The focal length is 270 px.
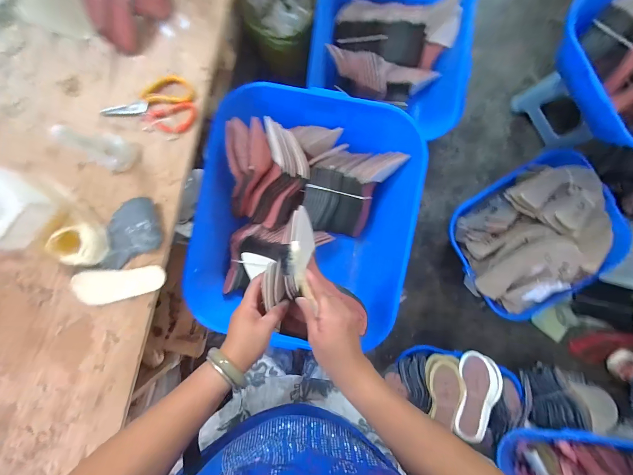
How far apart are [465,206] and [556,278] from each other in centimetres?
38.8

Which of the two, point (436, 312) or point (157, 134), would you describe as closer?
point (157, 134)

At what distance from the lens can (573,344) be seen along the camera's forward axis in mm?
1305

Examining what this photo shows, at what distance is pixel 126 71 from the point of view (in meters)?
0.571

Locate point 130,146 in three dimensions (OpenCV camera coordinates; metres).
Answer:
(-0.375, -0.183, 0.552)

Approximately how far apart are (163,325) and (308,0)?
124.3 cm

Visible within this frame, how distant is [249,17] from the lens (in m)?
0.997

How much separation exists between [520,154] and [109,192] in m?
1.618

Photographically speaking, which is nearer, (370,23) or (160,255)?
(160,255)

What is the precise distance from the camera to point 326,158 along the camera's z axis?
0.698 metres

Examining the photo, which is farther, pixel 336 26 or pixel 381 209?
pixel 336 26

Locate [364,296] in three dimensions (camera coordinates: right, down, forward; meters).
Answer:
(0.131, 0.160, 0.744)

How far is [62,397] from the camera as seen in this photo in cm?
57.8

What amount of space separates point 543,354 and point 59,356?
72.31 inches

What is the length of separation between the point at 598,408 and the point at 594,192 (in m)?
0.976

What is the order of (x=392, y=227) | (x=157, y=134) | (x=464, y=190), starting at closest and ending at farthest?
1. (x=157, y=134)
2. (x=392, y=227)
3. (x=464, y=190)

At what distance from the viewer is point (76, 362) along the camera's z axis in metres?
0.574

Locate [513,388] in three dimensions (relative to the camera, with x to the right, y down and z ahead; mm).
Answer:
(774, 590, 1074)

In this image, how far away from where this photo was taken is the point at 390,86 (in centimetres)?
106.3

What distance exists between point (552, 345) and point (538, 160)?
35.25 inches

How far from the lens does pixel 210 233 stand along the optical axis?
703mm

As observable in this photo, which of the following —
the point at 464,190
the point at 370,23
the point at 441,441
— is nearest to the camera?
the point at 441,441

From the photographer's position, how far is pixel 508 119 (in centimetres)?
127.3
